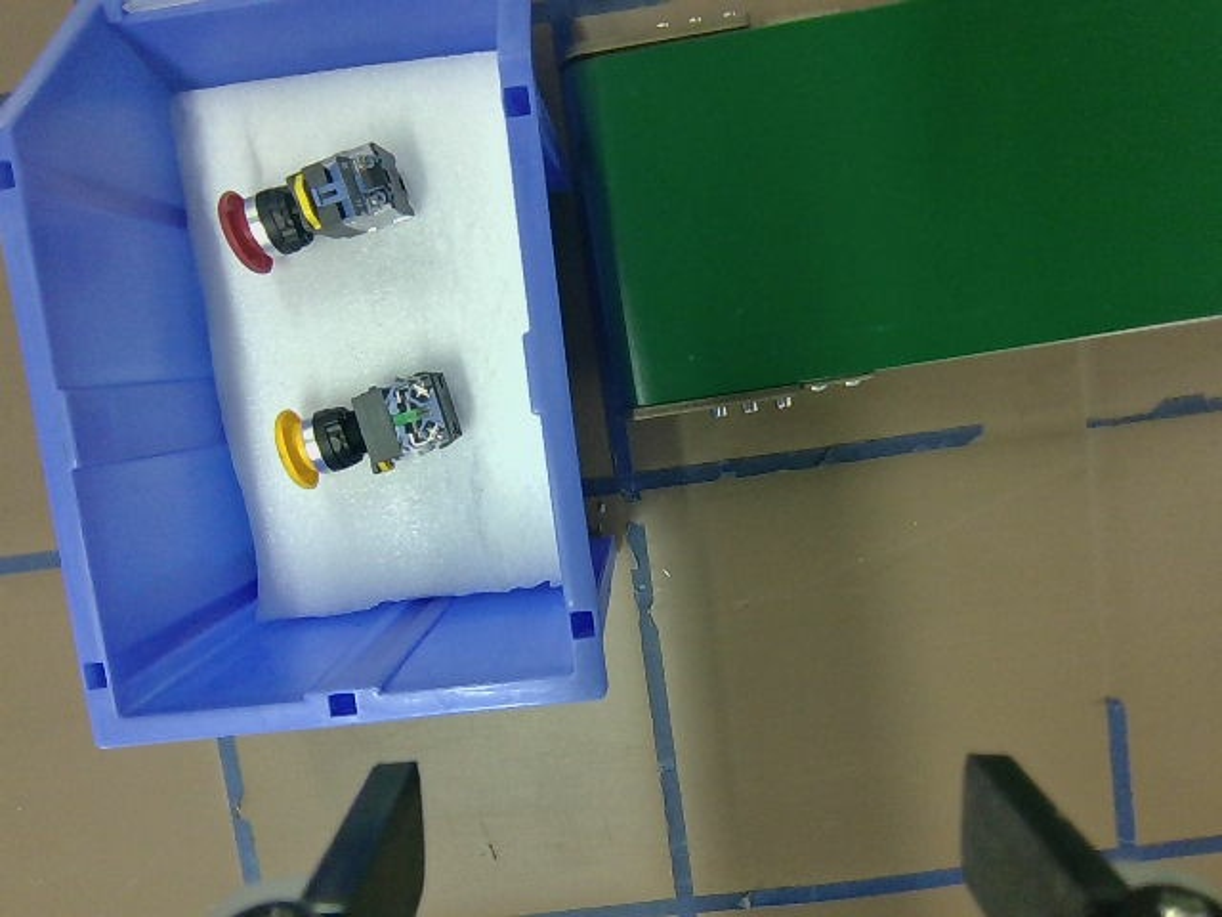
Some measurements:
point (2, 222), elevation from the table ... 0.11 m.
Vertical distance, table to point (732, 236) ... 0.06 m.
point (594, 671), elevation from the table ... 0.12 m.
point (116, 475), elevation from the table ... 0.09 m.
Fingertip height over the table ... 0.30 m.
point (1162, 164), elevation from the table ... 0.06 m.
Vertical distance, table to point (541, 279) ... 0.11 m.
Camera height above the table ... 0.45 m.
